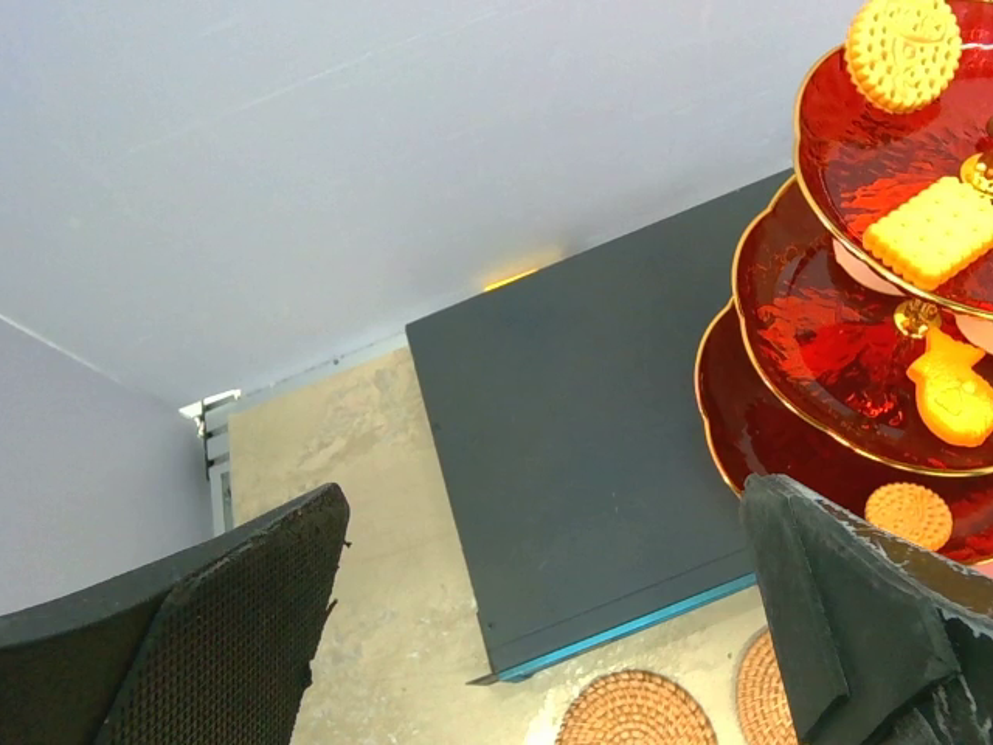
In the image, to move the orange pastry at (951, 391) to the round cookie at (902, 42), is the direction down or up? up
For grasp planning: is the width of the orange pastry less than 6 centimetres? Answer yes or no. yes
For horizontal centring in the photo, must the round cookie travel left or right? left
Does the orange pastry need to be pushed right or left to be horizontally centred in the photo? left
